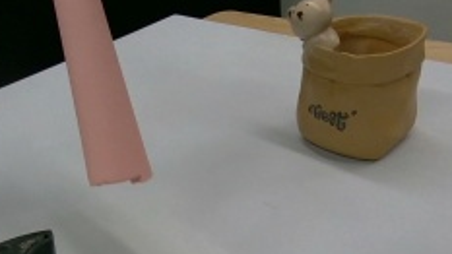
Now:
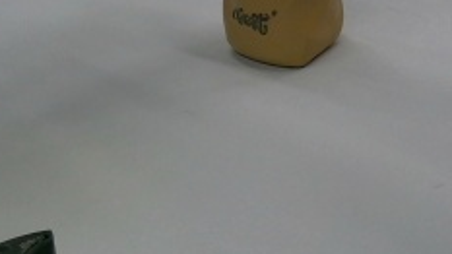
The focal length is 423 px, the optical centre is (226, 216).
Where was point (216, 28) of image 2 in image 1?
[282, 111]
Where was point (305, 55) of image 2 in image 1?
[380, 149]
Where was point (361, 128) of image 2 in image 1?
[447, 234]
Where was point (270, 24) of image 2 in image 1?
[349, 122]
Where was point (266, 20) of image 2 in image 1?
[345, 118]
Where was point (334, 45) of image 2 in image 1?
[407, 138]
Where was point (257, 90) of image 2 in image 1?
[333, 183]
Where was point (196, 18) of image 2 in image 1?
[262, 100]
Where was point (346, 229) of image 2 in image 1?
out of view
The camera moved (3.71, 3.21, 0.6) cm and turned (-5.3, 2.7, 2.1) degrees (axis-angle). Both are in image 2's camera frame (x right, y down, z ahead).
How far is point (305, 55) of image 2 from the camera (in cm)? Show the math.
Match in image 1: (380, 149)
Lens distortion: small
Without the rotation = (380, 149) rotated by (5.3, -2.7, -2.1) degrees = (357, 104)
Disparity in x = 357 - 305 = 52 px
Pixels from centre = 357 - 226 = 131 px
Depth = (focal length * move right - pixels from centre * move ahead) / disparity = (423 * 3.71 - 131 * 0.6) / 52 = (1569.33 - 78.6) / 52 = 1490.73 / 52 = 28.7 cm
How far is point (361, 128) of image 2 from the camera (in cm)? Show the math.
Match in image 1: (447, 234)
Lens distortion: small
Without the rotation = (447, 234) rotated by (5.3, -2.7, -2.1) degrees = (422, 187)
Disparity in x = 422 - 361 = 61 px
Pixels from centre = 422 - 226 = 196 px
Depth = (focal length * move right - pixels from centre * move ahead) / disparity = (423 * 3.71 - 196 * 0.6) / 61 = (1569.33 - 117.6) / 61 = 1451.73 / 61 = 23.8 cm
